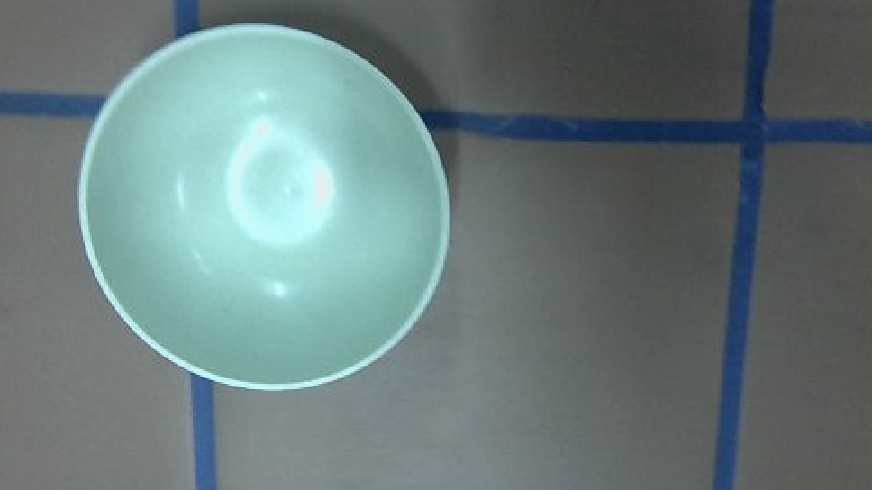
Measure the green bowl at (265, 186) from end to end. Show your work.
Real span ≈ 13.2 cm
Edge pixels: (80, 207), (447, 207)
Span in pixels = 447 - 80 = 367 px
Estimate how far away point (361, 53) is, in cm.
35.1
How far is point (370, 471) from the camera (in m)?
0.388
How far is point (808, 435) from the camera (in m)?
0.391
